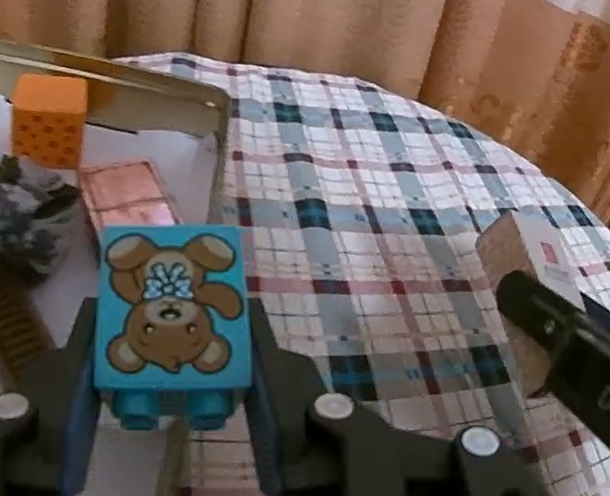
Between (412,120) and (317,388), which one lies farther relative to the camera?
(412,120)

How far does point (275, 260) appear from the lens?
0.26 meters

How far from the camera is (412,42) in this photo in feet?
1.44

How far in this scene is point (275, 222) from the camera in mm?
280

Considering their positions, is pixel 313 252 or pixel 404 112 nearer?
pixel 313 252

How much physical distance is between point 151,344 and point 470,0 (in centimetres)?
50.5

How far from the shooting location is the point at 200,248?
10.5cm

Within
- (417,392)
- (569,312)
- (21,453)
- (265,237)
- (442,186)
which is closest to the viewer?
(21,453)

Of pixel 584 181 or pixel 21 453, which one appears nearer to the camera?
pixel 21 453

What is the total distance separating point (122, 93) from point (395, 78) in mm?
287

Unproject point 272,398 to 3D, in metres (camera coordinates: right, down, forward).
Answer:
(-0.005, 0.027, 0.087)

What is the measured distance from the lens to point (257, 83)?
37.7 centimetres

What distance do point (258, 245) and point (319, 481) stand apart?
196 millimetres

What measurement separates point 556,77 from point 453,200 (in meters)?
0.48

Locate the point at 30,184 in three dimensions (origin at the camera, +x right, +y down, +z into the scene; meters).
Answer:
(-0.111, -0.025, 0.177)

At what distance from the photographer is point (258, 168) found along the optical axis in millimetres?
312

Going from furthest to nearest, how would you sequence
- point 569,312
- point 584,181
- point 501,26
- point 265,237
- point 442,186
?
point 584,181, point 501,26, point 442,186, point 265,237, point 569,312

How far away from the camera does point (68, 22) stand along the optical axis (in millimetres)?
385

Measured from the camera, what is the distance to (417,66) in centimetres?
45.6

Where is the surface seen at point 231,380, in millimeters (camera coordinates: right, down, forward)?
(-13, 26, 93)

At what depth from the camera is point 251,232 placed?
27.0 centimetres

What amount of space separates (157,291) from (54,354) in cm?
2.5

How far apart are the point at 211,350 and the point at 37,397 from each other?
0.04m
